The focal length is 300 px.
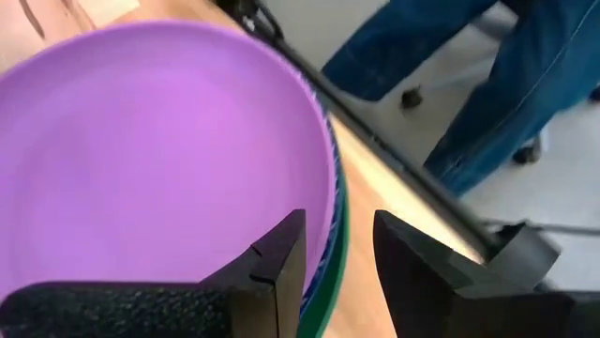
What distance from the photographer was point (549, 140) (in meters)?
0.934

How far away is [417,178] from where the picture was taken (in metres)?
0.208

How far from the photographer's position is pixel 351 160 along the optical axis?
21.5 cm

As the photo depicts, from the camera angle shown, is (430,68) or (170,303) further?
(430,68)

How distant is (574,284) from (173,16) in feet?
3.462

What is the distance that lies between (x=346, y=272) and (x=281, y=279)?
0.435ft

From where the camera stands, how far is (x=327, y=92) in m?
0.238

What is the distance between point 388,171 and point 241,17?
18.5cm

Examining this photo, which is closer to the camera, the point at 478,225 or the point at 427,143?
the point at 478,225

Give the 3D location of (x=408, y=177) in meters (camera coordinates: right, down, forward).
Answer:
(0.073, 0.004, 0.209)

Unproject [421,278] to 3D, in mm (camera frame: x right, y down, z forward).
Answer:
(26, 23, 66)

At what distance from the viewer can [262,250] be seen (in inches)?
2.89

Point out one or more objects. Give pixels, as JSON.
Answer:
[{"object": "purple plate", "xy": [160, 160]}]

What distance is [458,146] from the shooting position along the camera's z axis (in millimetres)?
693

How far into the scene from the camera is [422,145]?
35.23 inches

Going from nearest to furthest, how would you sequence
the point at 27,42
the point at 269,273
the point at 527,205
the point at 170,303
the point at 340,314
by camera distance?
the point at 170,303 < the point at 269,273 < the point at 340,314 < the point at 27,42 < the point at 527,205

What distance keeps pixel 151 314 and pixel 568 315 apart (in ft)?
0.155

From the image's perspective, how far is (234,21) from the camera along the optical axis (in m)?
0.268
